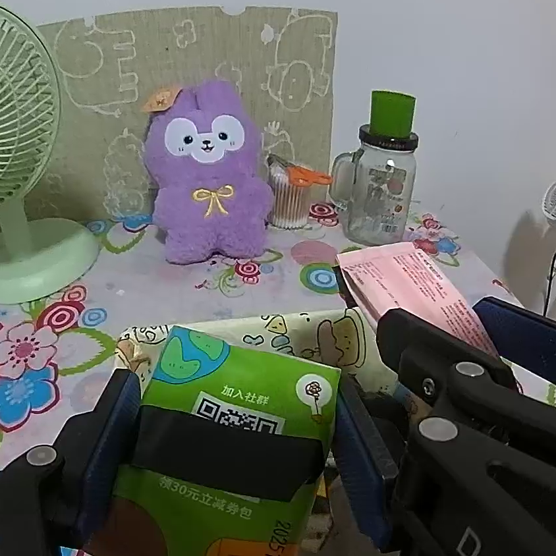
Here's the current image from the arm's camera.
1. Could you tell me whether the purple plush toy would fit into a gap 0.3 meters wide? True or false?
true
